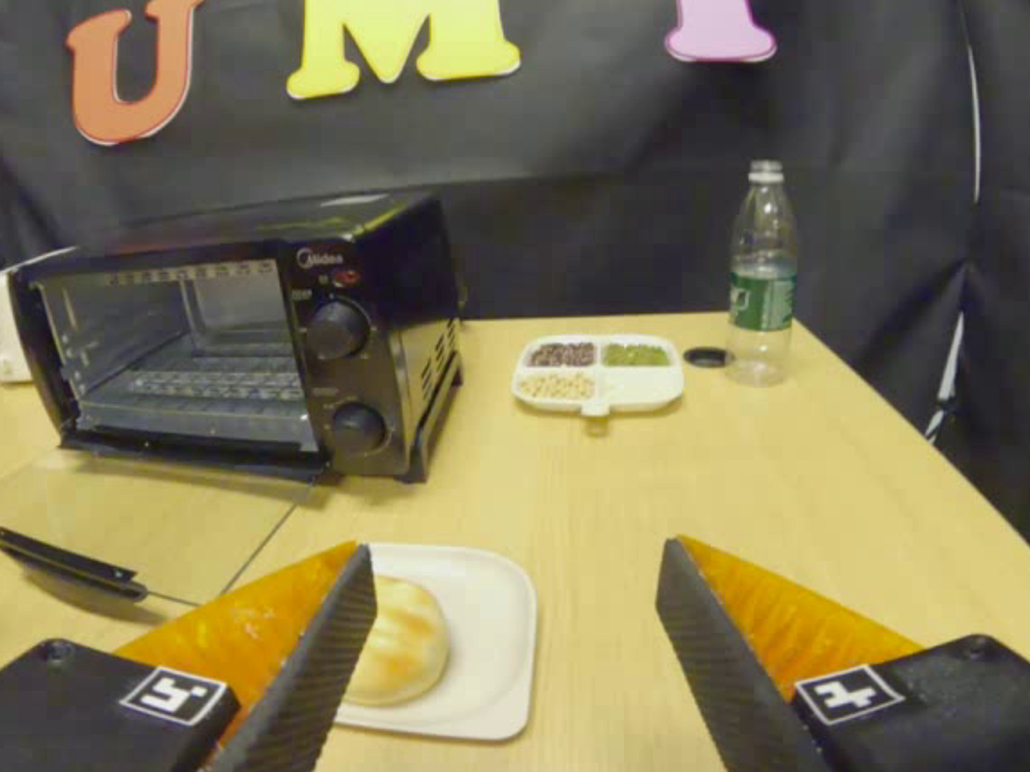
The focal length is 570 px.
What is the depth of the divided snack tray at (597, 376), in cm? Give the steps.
Physical span ≈ 16.3 cm
Opposite edges: (513, 376), (684, 376)
Span in pixels = 684 - 513 = 171 px
Distance from the camera = focal length * physical span / span in pixels = 570 * 16.3 / 171 = 54.3 cm
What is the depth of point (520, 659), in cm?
24.4
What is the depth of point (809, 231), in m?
0.755
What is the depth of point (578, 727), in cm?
20.0
